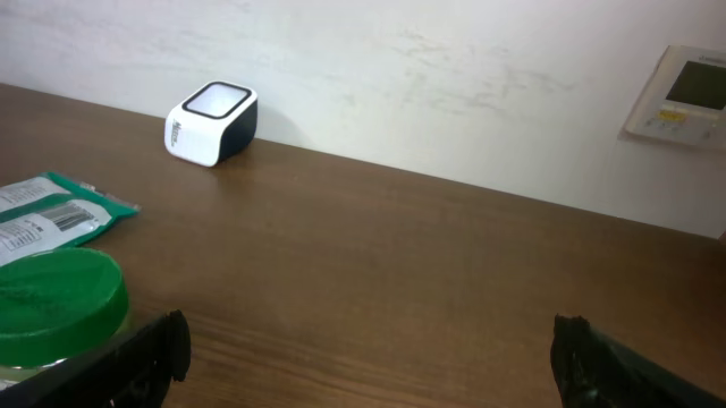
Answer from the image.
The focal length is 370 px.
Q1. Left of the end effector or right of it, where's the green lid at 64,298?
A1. left

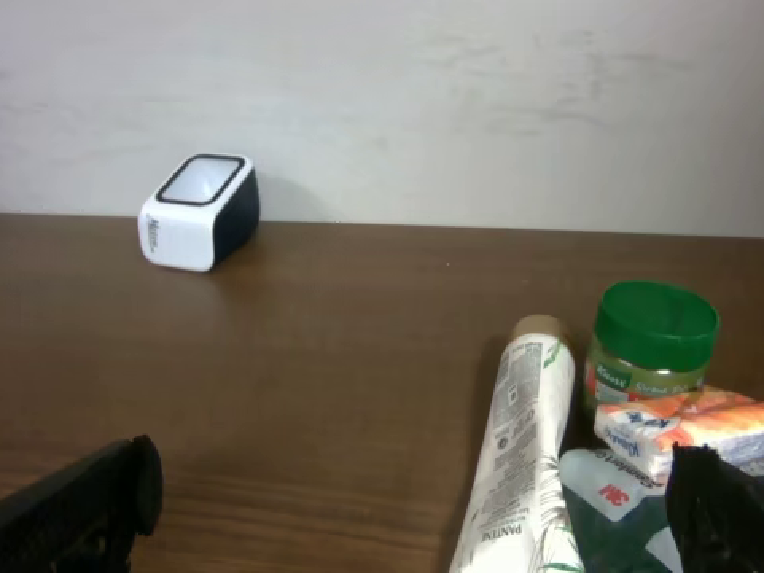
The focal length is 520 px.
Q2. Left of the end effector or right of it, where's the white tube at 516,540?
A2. right

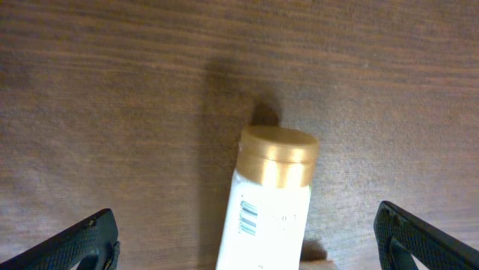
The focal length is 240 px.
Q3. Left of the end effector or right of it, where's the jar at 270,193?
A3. right

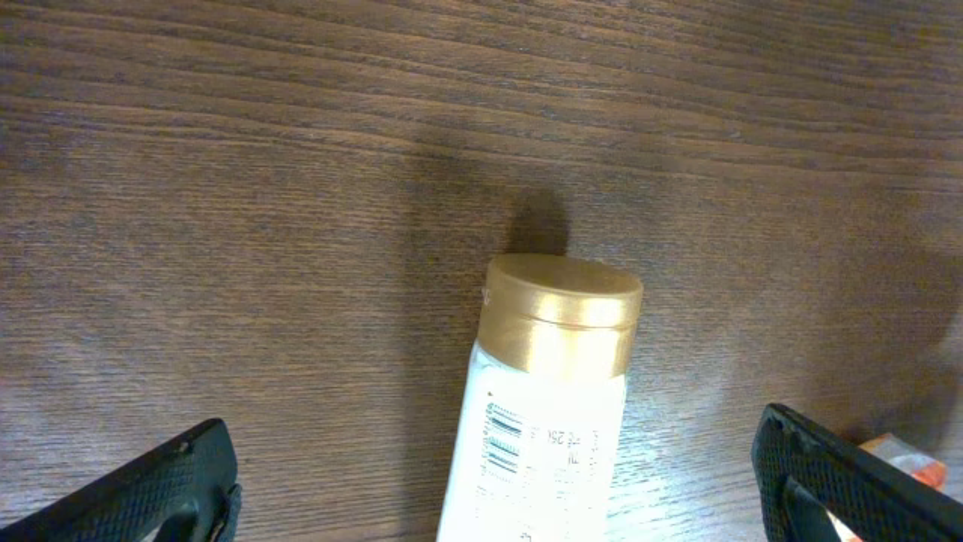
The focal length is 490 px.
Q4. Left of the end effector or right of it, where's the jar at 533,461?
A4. right

